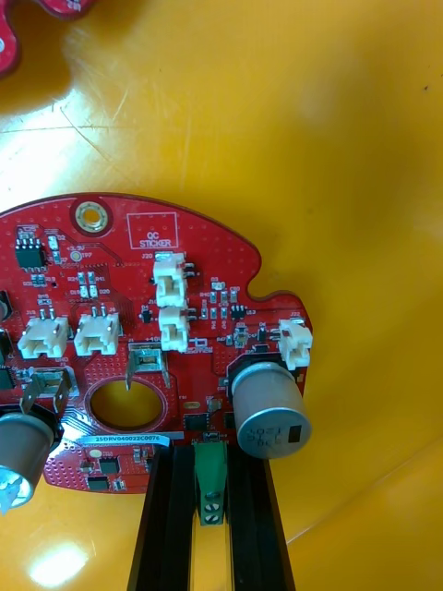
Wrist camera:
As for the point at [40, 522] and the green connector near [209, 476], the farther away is the point at [40, 522].
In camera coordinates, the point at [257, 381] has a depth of 0.08 m.
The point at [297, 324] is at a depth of 0.08 m.
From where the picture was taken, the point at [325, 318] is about 0.09 m away.
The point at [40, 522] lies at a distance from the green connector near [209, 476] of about 0.06 m.
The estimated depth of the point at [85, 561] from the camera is 0.12 m.
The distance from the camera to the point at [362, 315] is 0.09 m.
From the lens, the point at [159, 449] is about 0.10 m away.
